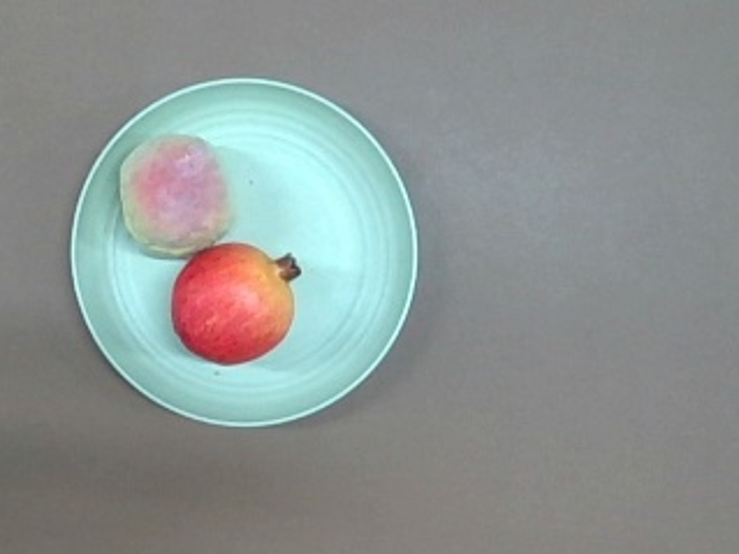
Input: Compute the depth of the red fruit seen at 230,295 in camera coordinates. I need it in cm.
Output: 55.1 cm
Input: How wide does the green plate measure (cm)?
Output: 23.0 cm
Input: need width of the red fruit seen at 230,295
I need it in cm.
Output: 7.7 cm
